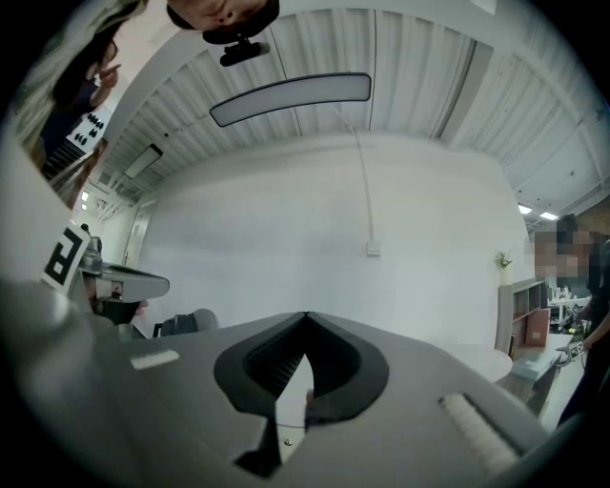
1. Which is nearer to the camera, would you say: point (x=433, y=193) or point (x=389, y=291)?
Point (x=389, y=291)
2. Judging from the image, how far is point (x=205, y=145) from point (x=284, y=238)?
164.3 centimetres
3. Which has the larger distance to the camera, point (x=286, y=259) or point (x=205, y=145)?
Point (x=205, y=145)
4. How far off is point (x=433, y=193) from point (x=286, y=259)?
125.6 centimetres
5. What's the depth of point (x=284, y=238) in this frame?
100.5 centimetres
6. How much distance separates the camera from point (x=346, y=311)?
79.3 centimetres
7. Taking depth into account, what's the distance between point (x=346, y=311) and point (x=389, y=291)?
29.1 centimetres
